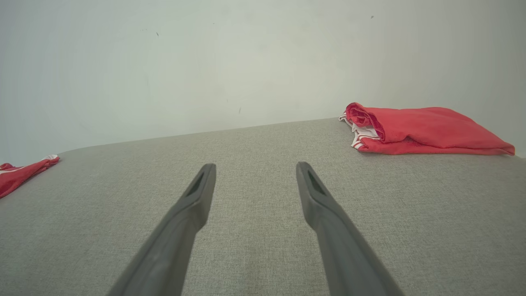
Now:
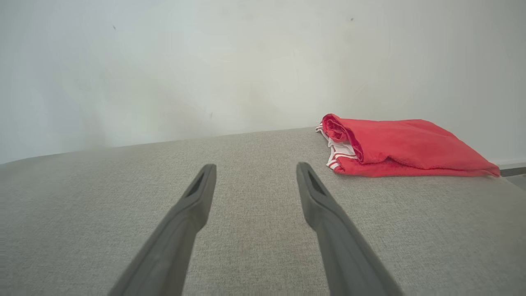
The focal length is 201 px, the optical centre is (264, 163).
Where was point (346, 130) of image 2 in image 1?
[369, 115]
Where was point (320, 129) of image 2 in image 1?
[344, 117]
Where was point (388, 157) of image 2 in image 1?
[408, 136]
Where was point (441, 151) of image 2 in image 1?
[458, 132]
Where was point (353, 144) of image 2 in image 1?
[376, 127]
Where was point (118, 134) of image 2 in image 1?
[157, 127]
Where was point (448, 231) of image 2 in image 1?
[462, 195]
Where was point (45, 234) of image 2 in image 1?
[118, 198]
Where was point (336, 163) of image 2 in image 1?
[360, 143]
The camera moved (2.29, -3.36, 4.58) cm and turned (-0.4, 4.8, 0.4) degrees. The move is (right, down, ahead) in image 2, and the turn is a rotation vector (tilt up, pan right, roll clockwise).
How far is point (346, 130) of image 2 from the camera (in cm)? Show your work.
In image 1: (369, 115)
Lens distortion: small
Corrected for the turn = (369, 115) rotated by (0.4, -4.8, -0.4) degrees = (348, 115)
Parallax in y = 115 - 130 = -15 px
Pixels from centre = 115 - 163 = -48 px
Depth = (focal length * move down - pixels from centre * move ahead) / parallax = (201 * (-3.36) - (-48) * 4.58) / (-15) = (-675.36 - (-219.84)) / (-15) = -455.52 / (-15) = 30.4 cm
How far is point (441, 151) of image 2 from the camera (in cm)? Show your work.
In image 1: (458, 132)
Lens distortion: too large to triangulate
Depth by eye ~ 26.5 cm
